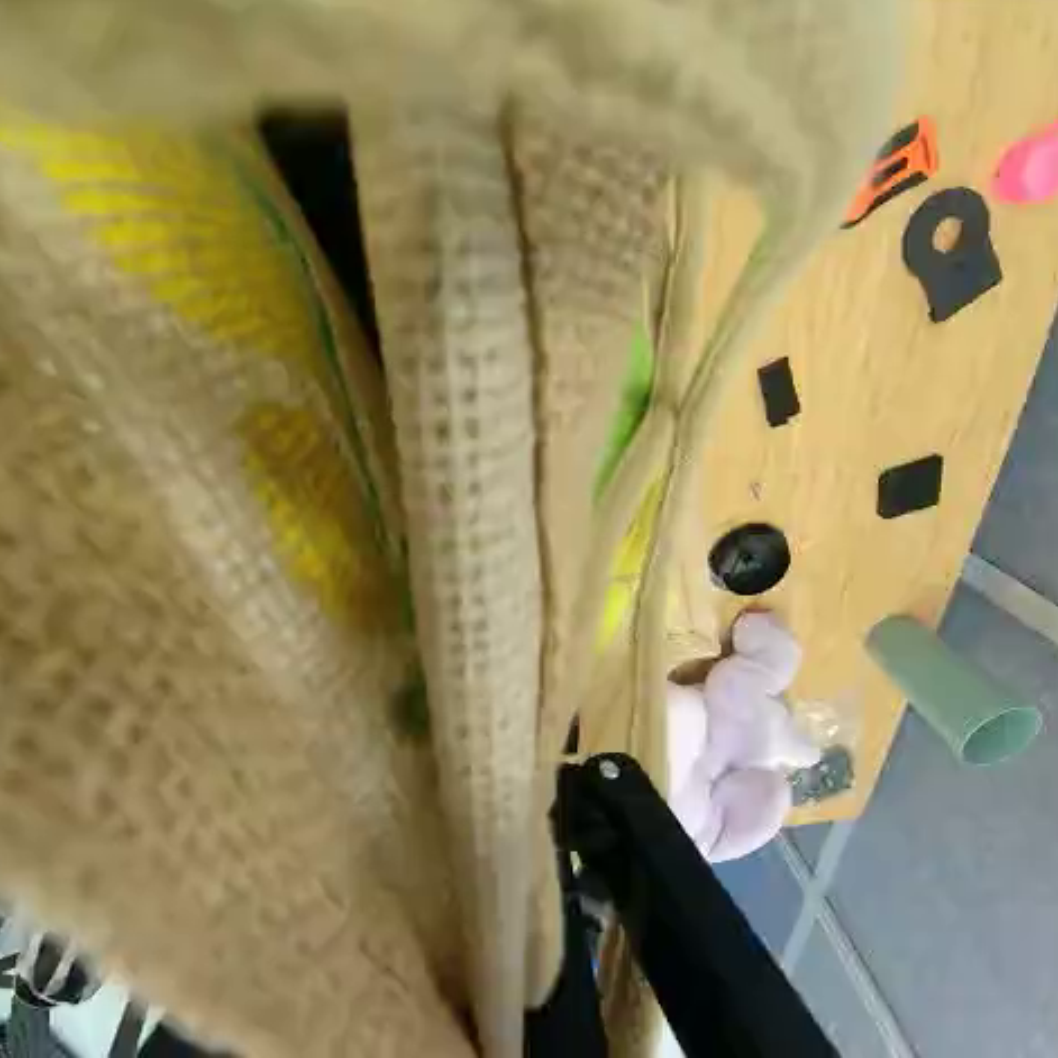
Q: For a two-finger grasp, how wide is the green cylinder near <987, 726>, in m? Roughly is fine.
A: approx. 0.08 meters
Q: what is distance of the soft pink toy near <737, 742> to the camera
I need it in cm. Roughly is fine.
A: approx. 60 centimeters
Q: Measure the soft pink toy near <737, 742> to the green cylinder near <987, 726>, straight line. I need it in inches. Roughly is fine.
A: approx. 11 inches
